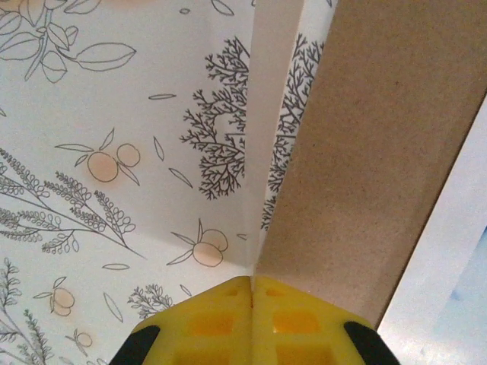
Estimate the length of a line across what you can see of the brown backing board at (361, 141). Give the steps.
Real size ≈ 4.5 cm
Endpoints: (302, 123), (449, 168)
Apparent size = √((449 − 302)² + (168 − 123)²) = 154 px
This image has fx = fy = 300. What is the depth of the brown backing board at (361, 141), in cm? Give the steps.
Depth = focal length × real size / apparent size = 300 × 4.5 / 154 = 8.8 cm
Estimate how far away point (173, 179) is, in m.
0.101
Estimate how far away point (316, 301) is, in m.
0.073
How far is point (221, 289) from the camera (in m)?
0.081
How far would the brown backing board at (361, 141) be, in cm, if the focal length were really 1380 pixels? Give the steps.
Depth = focal length × real size / apparent size = 1380 × 4.5 / 154 = 40.3 cm
